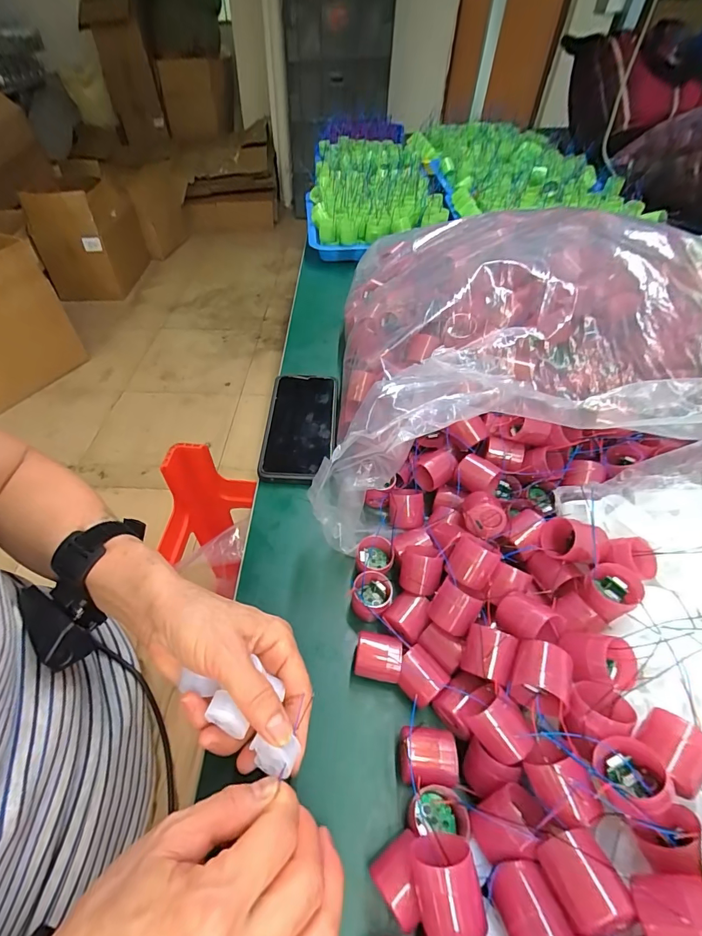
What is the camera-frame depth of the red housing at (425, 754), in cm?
25.5
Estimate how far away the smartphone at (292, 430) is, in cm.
46.1
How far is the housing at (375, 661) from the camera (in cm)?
29.4
